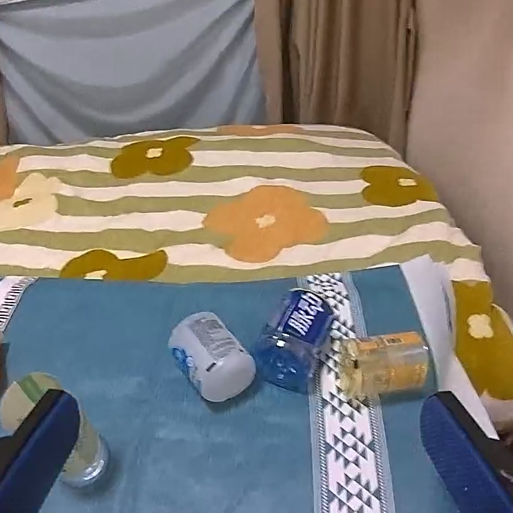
**How wide is the blue label located at (305, 319) from the gripper's point of view?**
5.3cm

**Range to the blue label located at (305, 319)?**
40.5cm

